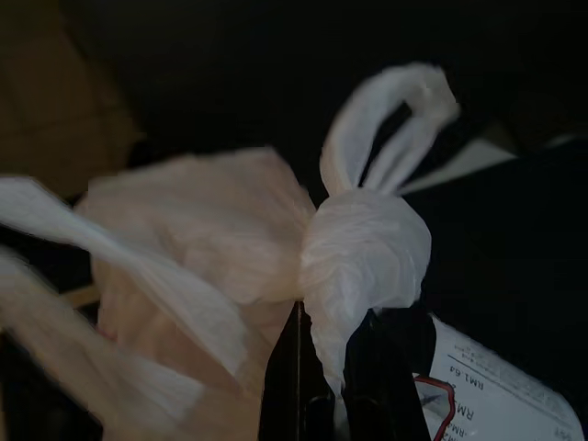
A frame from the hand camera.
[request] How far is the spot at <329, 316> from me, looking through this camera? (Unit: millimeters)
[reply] 73 millimeters.
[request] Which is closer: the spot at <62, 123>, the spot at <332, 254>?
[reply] The spot at <332, 254>.
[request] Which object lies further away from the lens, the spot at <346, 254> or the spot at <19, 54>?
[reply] The spot at <19, 54>.
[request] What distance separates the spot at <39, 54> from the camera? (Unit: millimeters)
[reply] 891 millimeters.
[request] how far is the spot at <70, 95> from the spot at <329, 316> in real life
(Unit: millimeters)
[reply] 1008 millimeters.
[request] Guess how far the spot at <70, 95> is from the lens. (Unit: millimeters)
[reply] 872 millimeters.
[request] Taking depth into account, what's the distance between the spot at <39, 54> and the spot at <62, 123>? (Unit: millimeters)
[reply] 193 millimeters.
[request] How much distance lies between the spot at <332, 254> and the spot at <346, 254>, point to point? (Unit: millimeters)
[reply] 3 millimeters.
